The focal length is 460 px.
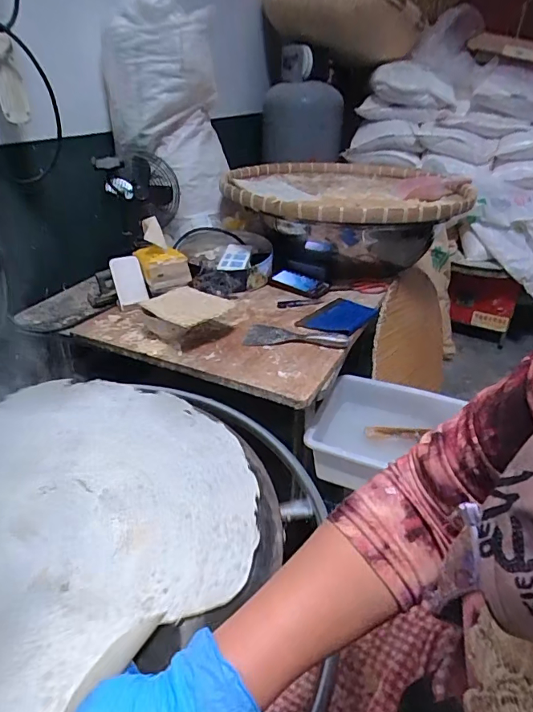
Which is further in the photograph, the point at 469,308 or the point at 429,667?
the point at 469,308

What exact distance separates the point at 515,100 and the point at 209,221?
1271 mm

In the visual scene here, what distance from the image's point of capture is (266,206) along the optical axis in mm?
1100

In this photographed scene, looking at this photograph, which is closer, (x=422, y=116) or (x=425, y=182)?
(x=425, y=182)

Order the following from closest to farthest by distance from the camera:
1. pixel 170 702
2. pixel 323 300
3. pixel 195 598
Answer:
1. pixel 170 702
2. pixel 195 598
3. pixel 323 300

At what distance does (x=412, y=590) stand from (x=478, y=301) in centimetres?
191.5

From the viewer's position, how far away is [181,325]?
0.921m

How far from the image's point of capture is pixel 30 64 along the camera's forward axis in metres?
1.052

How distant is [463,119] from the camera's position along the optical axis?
1.894 metres

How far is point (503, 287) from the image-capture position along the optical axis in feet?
6.577

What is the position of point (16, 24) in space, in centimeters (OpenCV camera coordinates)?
(-68.4, -90.6, 126.4)

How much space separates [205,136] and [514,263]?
123.6 cm

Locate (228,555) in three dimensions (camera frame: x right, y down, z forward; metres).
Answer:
(-0.042, 0.221, 0.512)

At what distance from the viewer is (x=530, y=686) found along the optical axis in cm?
20.9

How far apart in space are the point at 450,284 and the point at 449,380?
1.370ft

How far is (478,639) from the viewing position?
0.797 feet

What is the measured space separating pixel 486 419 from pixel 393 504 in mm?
92

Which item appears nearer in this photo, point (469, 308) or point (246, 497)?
point (246, 497)

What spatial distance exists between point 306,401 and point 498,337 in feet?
5.130

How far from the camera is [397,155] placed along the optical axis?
200.4 cm

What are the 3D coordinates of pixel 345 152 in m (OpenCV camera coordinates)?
(0.359, -0.925, 2.101)

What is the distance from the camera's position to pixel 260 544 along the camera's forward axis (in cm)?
52.3

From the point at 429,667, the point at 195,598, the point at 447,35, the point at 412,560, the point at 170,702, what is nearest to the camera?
the point at 170,702
